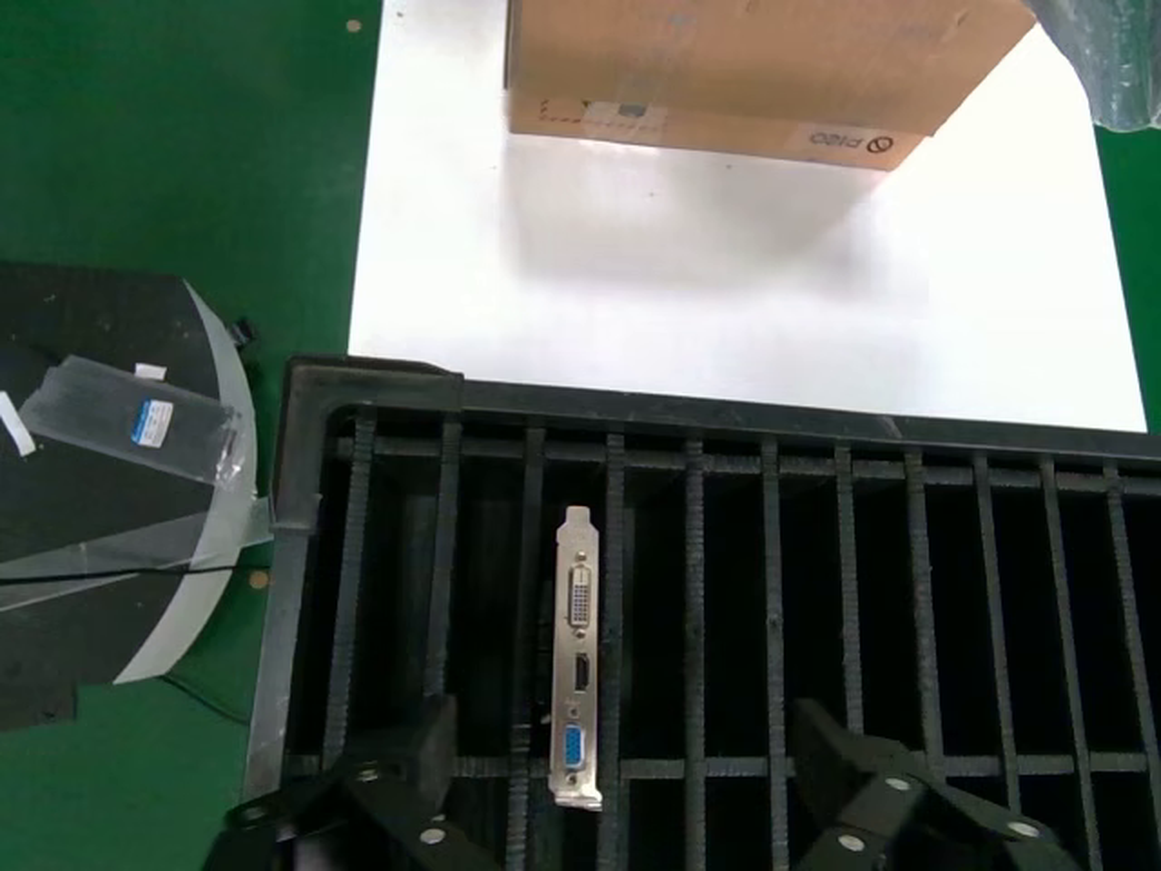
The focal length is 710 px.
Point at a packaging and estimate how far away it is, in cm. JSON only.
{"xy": [844, 82], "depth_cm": 46.0}
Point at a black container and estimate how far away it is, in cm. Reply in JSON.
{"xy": [940, 579], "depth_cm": 38.3}
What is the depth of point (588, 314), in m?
0.493
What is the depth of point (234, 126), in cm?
124.0
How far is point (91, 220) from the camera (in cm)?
116.9
